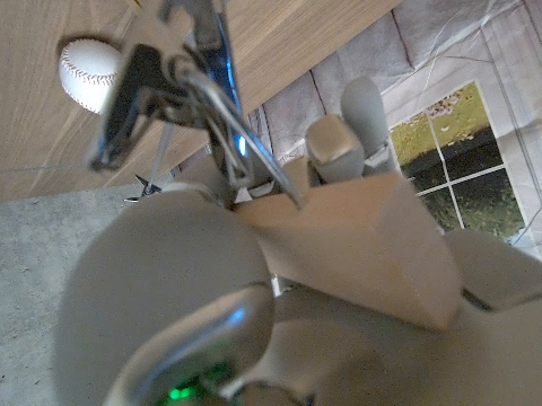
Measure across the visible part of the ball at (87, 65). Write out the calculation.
True size ≈ 6.5 cm
Opposite edges: (73, 98), (98, 41)
Size in pixels = √((98 - 73)² + (98 - 41)²) = 62 px
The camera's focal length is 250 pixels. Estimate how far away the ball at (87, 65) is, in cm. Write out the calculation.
Depth = focal length × true size / size in pixels = 250 × 6.5 / 62 = 26.2 cm
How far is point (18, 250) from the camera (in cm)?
63.4
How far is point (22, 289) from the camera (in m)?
0.624
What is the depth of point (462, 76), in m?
0.387
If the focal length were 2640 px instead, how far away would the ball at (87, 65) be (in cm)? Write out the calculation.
Depth = focal length × true size / size in pixels = 2640 × 6.5 / 62 = 276.8 cm
